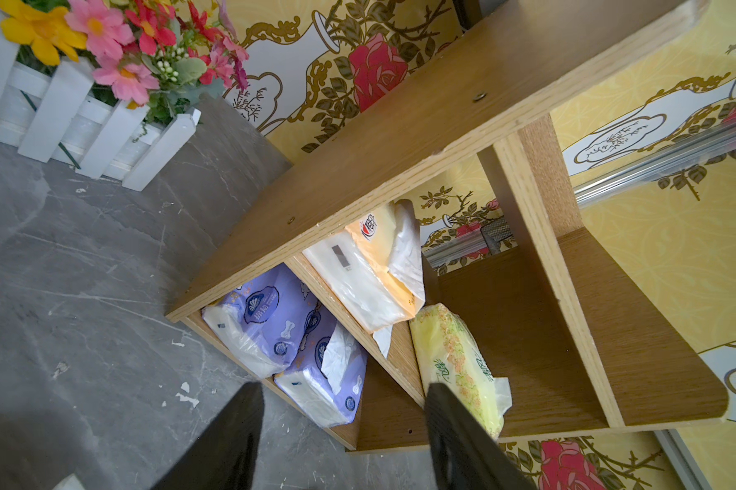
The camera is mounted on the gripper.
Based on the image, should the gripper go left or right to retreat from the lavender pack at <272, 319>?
right

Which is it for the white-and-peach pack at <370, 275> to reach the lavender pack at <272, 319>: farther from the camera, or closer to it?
farther

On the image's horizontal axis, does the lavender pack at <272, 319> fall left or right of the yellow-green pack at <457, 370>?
left

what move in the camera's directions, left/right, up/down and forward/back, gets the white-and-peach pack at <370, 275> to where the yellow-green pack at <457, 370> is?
right: 3.6 inches, down: 3.8 inches, forward: 2.6 inches

